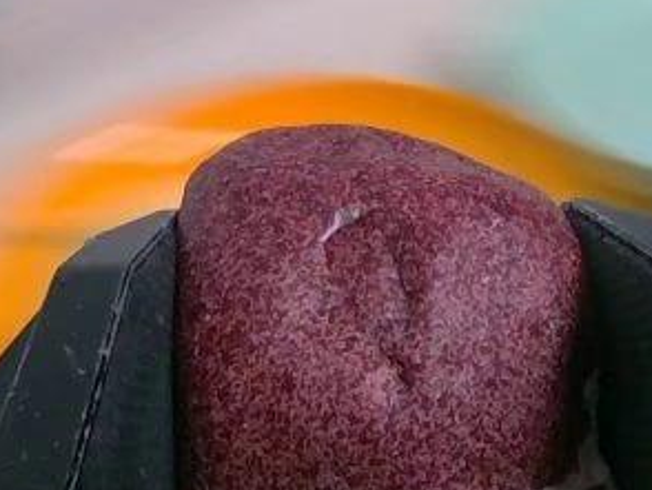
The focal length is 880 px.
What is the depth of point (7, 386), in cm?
6.8
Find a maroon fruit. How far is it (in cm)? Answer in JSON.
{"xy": [393, 486], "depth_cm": 7.7}
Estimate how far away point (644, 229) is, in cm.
8.6
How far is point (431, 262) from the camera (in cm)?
8.5
